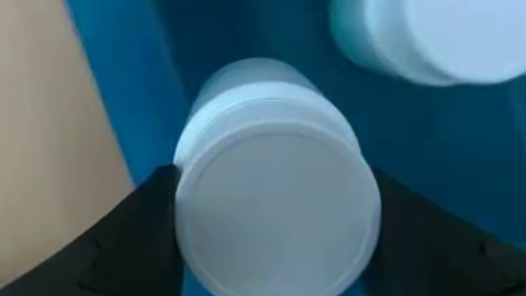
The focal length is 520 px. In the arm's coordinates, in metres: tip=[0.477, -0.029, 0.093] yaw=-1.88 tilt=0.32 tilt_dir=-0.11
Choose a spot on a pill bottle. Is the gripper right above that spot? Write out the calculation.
Pill bottle: pixel (277, 209)
Where the gripper would land: (269, 190)
Gap right in the image ≈ 0.001 m
Gap up in the image ≈ 0.000 m
Image right, in the arm's axes = (cos(yaw), sin(yaw)) = (cos(-1.88), sin(-1.88)) = (-0.304, -0.953)
Image up, in the arm's axes = (-sin(yaw), cos(yaw)) = (0.953, -0.304)
Move = gap right × image right + gap up × image up = 0.001 × (-0.304, -0.953) + 0.000 × (0.953, -0.304) = (0.000, -0.001) m
Goal = tip + move = (0.477, -0.029) + (0.000, -0.001) = (0.477, -0.030) m
Length of the move = √(0.000² + (-0.001)²) = 0.001 m
Lined up (within 0.02 m)? 0.001 < 0.02, so yes
